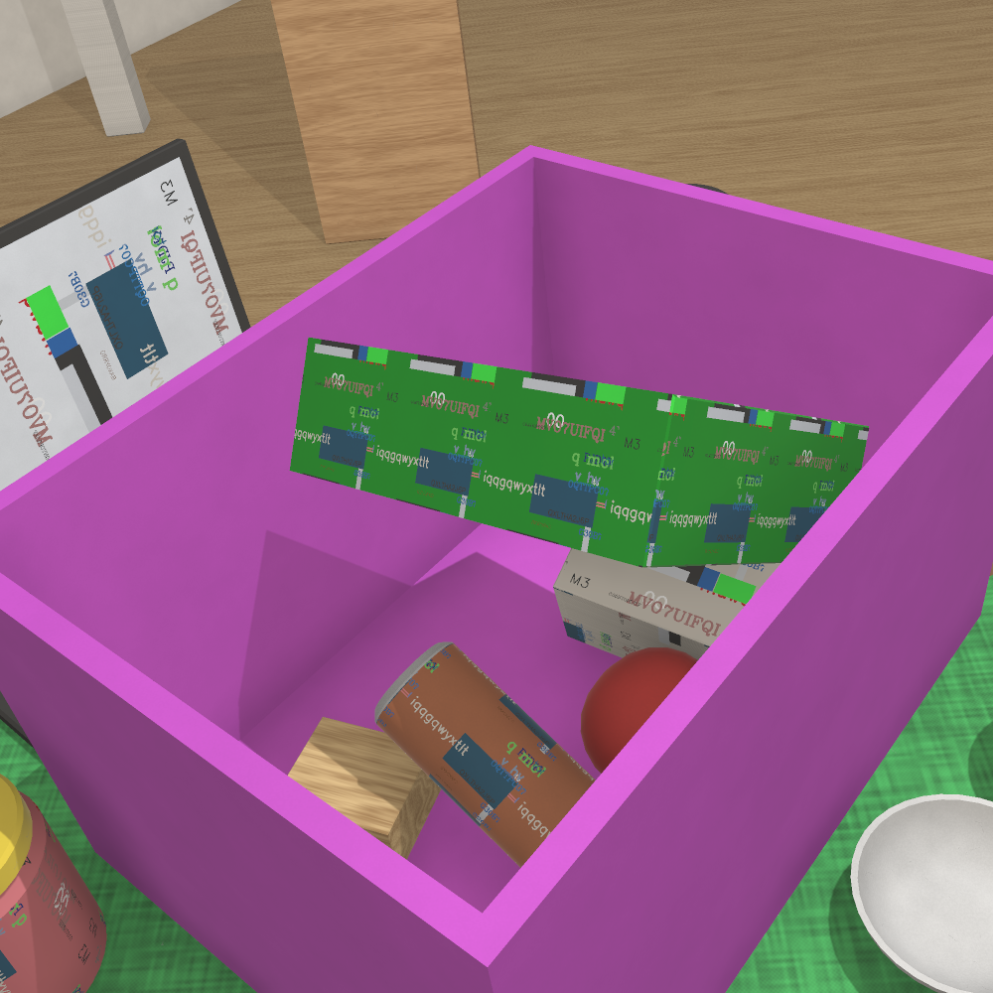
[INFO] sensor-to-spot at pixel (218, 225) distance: 305.5 cm
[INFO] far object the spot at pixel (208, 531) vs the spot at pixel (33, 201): the spot at pixel (33, 201)
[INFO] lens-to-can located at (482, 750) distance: 54.3 cm
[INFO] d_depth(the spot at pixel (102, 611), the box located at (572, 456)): 11.2 cm
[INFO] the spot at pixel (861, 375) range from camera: 62.3 cm
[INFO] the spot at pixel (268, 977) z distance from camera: 51.9 cm
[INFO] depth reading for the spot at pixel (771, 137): 308.8 cm
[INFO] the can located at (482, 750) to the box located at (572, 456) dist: 16.7 cm
